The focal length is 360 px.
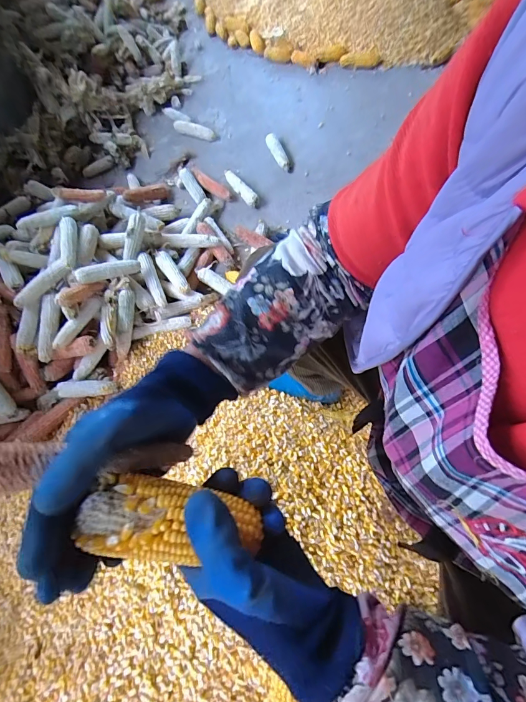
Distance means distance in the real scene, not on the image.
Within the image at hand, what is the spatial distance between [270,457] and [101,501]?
1.450 feet

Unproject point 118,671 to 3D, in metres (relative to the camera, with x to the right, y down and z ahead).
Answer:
(-0.236, 0.524, 0.584)

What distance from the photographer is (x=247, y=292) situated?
13.51 inches

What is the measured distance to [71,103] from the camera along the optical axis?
4.460 feet

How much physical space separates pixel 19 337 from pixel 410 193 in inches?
37.17

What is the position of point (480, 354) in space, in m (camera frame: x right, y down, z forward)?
(0.112, 0.002, 0.184)

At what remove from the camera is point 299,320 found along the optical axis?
1.102 feet

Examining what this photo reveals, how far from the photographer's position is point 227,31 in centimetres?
185.7

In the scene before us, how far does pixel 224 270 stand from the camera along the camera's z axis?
1.064m

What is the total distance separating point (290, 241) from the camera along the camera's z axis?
352 mm

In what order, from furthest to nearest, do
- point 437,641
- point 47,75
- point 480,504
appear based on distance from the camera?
point 47,75 > point 437,641 > point 480,504

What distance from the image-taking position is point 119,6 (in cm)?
175.7

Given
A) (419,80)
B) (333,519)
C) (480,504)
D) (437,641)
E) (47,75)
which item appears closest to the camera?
(480,504)

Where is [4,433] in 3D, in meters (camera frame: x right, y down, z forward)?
(-0.638, 0.204, 0.882)

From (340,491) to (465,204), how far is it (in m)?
0.568

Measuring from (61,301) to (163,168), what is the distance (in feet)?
2.634

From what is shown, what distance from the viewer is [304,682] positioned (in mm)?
228

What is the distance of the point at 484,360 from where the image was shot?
181 mm

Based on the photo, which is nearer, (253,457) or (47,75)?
(253,457)

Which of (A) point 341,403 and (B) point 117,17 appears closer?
(A) point 341,403

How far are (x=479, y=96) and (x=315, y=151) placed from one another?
125.1 centimetres

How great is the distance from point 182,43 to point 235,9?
345 mm

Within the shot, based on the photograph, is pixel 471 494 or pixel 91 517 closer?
pixel 471 494
